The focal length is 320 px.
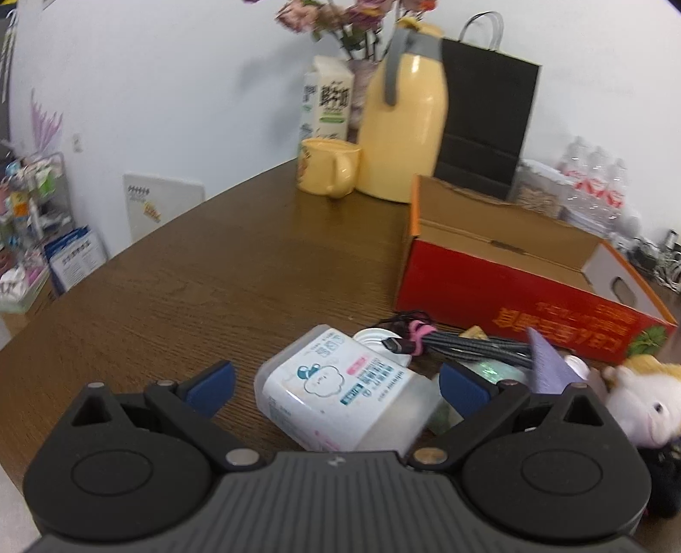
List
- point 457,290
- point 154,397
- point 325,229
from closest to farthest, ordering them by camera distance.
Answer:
point 154,397 < point 457,290 < point 325,229

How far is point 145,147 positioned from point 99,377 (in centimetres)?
104.9

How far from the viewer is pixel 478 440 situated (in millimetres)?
64

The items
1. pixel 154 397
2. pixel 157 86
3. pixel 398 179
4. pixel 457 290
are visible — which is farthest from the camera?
pixel 157 86

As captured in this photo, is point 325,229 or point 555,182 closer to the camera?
point 325,229

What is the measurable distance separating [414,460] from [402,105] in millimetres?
488

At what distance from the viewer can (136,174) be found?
0.970 meters

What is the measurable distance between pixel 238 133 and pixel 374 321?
76.7cm

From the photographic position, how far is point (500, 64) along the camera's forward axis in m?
0.460

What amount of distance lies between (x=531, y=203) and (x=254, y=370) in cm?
60.1

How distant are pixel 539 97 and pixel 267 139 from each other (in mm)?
695

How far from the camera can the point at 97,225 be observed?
1.183 m

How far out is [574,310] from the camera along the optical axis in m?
0.224

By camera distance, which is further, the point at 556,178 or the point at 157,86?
the point at 157,86

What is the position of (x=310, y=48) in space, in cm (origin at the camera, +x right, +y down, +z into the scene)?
(-7.1, -56.2, 64.4)

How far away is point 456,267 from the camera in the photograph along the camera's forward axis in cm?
23.4

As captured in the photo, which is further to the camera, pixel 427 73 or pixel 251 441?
pixel 427 73

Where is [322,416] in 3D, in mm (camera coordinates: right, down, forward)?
(-8, 63, 136)

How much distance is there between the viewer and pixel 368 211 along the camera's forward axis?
46.7 centimetres

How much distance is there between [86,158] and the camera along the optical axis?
1012mm

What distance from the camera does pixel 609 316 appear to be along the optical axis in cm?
21.7

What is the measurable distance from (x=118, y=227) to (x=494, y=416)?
4.861ft

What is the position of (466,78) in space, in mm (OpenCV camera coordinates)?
(245, -387, 503)
